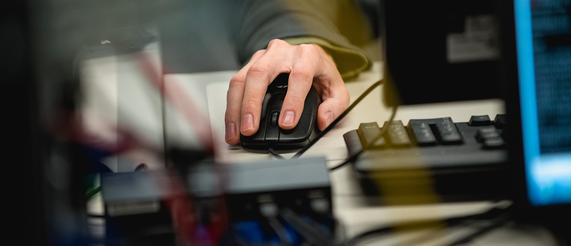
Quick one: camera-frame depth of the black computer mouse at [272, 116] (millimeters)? 383 mm
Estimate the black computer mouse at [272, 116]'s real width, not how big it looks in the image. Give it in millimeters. 66 mm
